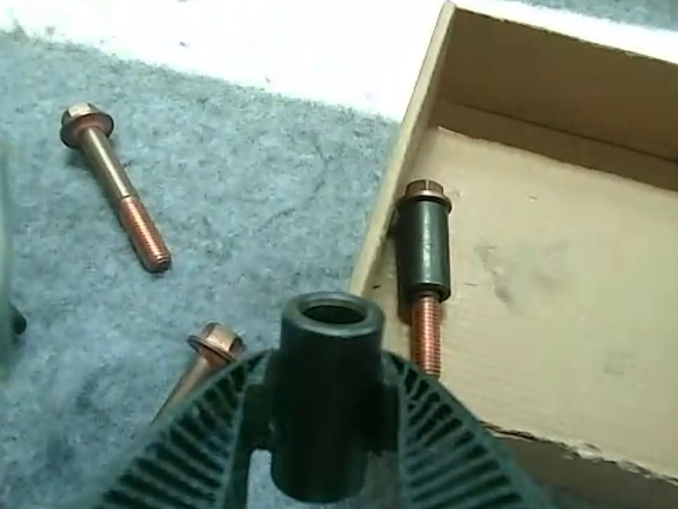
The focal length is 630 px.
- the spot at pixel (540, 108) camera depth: 26.6 centimeters.
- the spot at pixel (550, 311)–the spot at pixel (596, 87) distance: 9.3 centimeters.
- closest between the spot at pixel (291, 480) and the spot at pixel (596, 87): The spot at pixel (291, 480).
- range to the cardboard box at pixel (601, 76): 24.5 centimeters.
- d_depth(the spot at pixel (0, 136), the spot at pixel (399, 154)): 5.5 centimeters.
